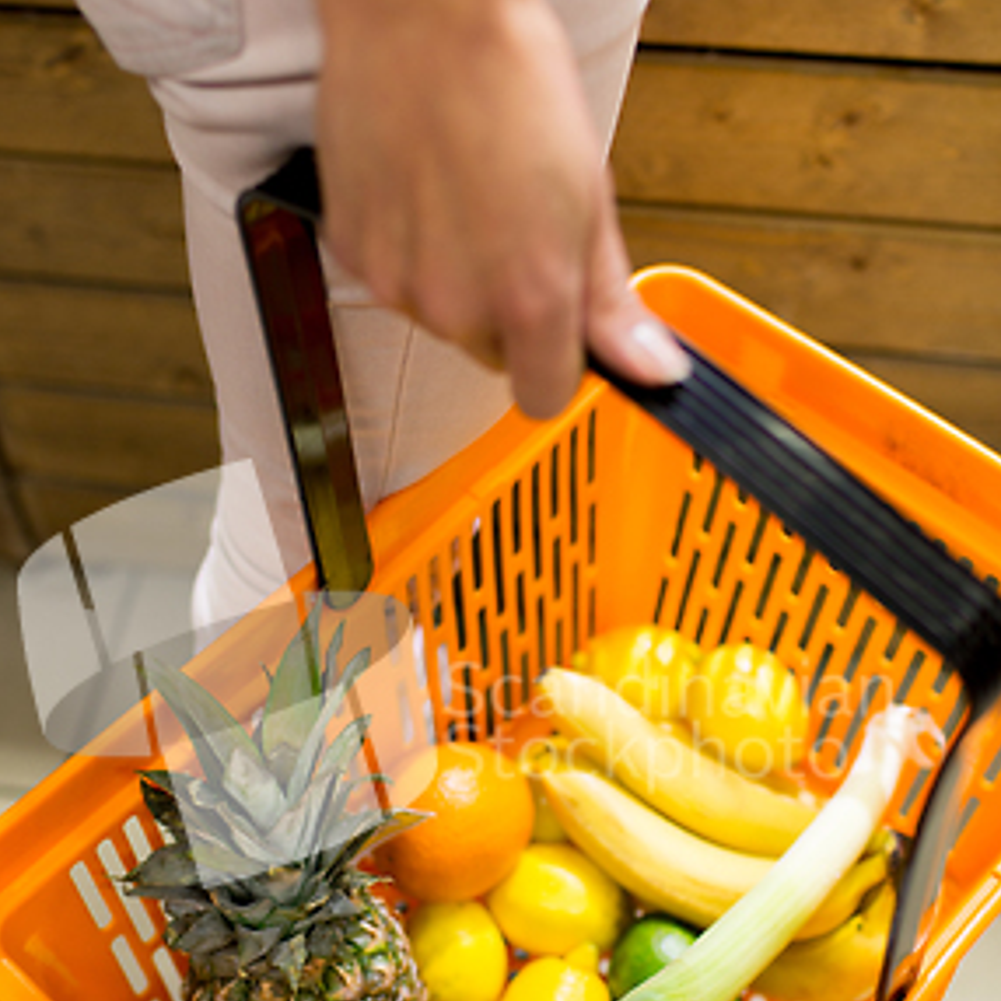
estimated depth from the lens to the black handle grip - 57.1 centimetres.
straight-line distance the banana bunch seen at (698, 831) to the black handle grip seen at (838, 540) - 32.2 centimetres.
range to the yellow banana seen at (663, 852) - 83.6 centimetres.
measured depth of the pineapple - 68.3 centimetres.
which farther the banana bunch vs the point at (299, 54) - The banana bunch.
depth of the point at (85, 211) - 102.6 centimetres.
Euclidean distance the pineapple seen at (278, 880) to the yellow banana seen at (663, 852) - 23.1 centimetres.
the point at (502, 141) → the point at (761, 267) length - 62.0 centimetres.
